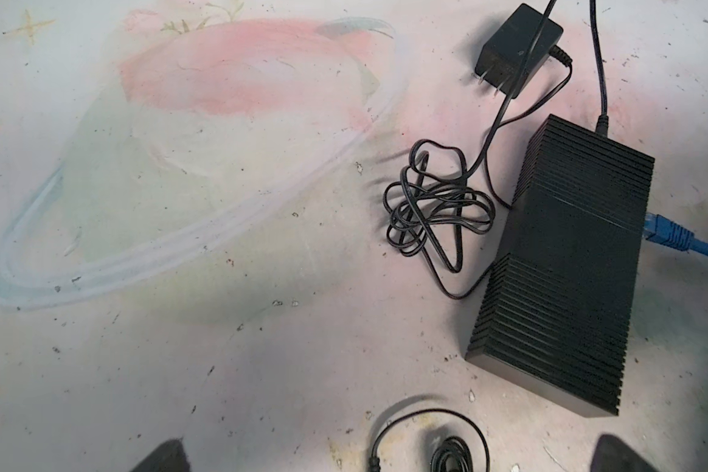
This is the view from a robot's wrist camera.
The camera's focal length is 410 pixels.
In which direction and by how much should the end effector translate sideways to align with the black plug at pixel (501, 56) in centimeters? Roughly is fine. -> right: 8 cm
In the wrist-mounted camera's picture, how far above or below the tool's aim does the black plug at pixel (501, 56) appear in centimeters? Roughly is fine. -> up: 6 cm
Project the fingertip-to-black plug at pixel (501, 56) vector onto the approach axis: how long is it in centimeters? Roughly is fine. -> 22 cm
